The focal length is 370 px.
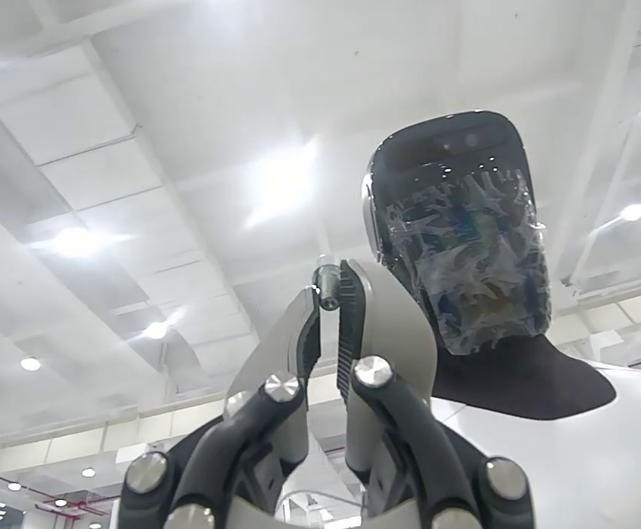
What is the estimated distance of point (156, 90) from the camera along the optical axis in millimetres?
2755

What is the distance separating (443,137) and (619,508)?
11.40 inches

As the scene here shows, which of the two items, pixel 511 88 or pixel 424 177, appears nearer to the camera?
pixel 424 177

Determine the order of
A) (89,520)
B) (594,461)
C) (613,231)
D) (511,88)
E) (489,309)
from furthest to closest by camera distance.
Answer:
(89,520) > (613,231) > (511,88) > (489,309) > (594,461)

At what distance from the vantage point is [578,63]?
2.887 meters

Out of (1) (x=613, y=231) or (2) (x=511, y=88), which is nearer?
(2) (x=511, y=88)

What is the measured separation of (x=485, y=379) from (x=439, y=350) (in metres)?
0.045

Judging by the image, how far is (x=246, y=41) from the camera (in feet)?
8.592

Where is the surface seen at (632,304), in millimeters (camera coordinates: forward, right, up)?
(3879, 3414, -427)

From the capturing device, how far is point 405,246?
1.072ft

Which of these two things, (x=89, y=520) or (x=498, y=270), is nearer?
(x=498, y=270)

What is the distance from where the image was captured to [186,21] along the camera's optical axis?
8.241ft

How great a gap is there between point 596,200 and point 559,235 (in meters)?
0.452

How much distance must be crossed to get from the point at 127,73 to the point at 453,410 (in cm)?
321.2

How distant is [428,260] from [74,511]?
7724 mm

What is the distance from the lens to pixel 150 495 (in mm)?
64

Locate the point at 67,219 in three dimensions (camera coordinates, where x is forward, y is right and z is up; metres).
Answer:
(3.300, -2.311, 0.423)

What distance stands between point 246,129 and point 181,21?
833 mm

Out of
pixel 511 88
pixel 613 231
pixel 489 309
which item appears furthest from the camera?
pixel 613 231

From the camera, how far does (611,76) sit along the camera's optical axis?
287.7 centimetres

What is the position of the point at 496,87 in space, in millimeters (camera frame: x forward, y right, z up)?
(2965, 1426, 1416)

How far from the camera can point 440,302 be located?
0.309 m

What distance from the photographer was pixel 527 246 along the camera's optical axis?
0.303 meters
